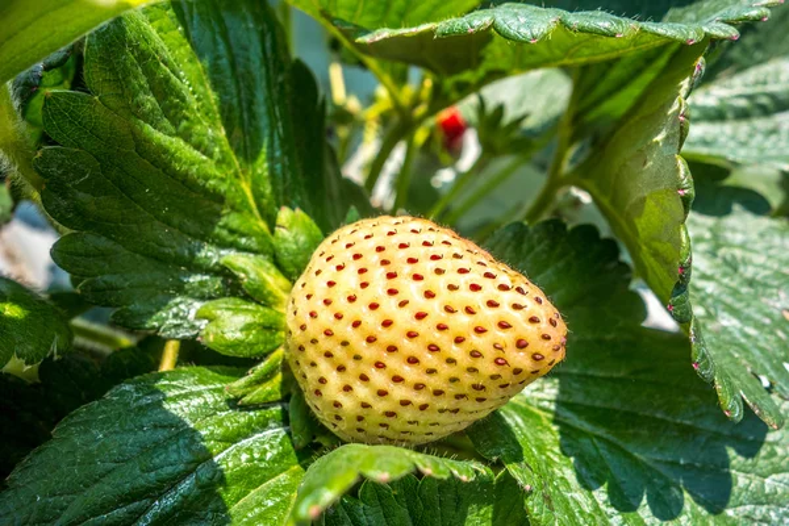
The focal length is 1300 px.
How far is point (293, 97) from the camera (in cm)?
21.3
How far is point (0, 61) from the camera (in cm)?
14.7
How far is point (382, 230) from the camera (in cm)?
18.6
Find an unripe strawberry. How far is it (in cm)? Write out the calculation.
Location: (413, 333)
Opposite edges: (289, 328), (563, 335)
Size in pixels = sqrt((563 - 289)**2 + (335 - 328)**2) = 274 px
Physical size ~ 3.7 cm
Depth = focal length * physical size / size in pixels = 1300 * 3.7 / 274 = 17.6 cm
